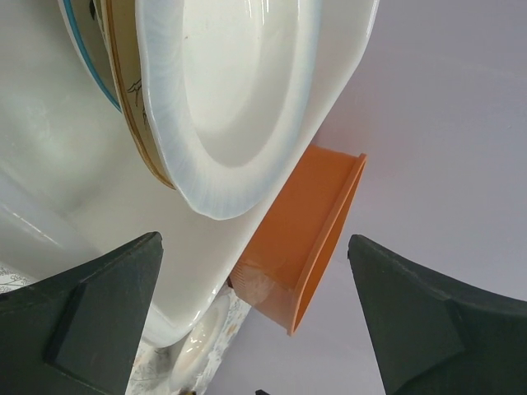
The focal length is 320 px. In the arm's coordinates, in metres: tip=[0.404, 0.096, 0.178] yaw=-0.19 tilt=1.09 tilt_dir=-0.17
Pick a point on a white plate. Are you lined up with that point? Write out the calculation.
White plate: at (227, 65)
Where the gripper would land if it went straight down: (25, 136)
Gap right in the image ≈ 0.111 m
Gap up in the image ≈ 0.015 m
Image right, in the arm's axes = (cos(yaw), sin(yaw)) = (cos(-0.19), sin(-0.19)) = (0.982, -0.189)
Image up, in the arm's axes = (-sin(yaw), cos(yaw)) = (0.189, 0.982)
Move = gap right × image right + gap up × image up = 0.111 × (0.982, -0.189) + 0.015 × (0.189, 0.982) = (0.112, -0.006) m
Goal = tip + move = (0.404, 0.096) + (0.112, -0.006) = (0.516, 0.090) m
Length of the move = √(0.112² + (-0.006)²) = 0.112 m
Lined up (within 0.02 m)? 0.112 ≥ 0.02, so no
